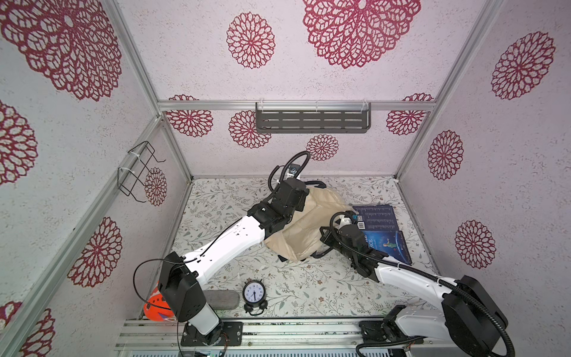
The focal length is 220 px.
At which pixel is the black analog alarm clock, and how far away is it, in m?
(254, 291), 0.815 m
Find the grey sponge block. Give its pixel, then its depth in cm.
(220, 300), 79.2 cm
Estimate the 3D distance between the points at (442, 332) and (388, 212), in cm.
55.3
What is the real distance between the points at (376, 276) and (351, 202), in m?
0.565
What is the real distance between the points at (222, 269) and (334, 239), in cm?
49.7
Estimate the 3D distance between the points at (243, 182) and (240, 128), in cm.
29.8
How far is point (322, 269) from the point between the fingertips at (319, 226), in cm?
18.7
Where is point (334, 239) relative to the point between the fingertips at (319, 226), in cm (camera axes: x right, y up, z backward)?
1.4, -1.2, 19.4
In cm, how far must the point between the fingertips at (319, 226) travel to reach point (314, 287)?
23.7
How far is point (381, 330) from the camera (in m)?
0.752
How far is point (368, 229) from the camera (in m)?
0.952
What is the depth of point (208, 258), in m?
0.454
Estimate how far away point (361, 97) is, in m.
0.939
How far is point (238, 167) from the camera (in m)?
1.220
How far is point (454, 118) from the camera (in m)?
0.872
